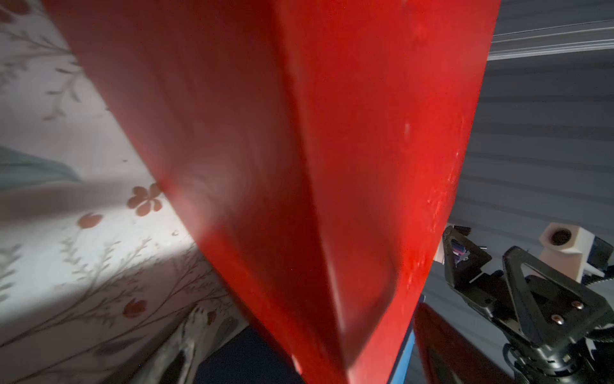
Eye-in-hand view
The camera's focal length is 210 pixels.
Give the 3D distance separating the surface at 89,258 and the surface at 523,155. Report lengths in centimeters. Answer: 73.6 cm.
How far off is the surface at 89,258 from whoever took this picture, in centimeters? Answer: 10.3 cm.
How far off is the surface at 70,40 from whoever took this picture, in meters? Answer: 0.080 m.
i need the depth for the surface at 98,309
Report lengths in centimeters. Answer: 11.1 cm.
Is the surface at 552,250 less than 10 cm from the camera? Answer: No.
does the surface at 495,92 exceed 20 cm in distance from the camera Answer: Yes.
